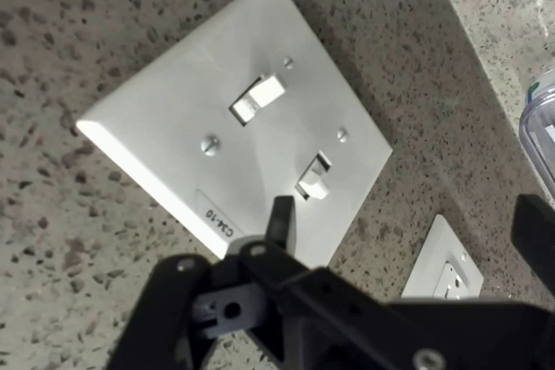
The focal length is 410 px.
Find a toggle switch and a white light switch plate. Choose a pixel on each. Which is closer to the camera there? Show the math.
Toggle switch: pixel (266, 89), depth ≈ 17.1 cm
White light switch plate: pixel (150, 123), depth ≈ 14.4 cm
Compare the depths: 14.4 < 17.1
Closer: white light switch plate
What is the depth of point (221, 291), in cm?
11.0
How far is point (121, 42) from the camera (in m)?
0.144
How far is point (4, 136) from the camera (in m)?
0.118
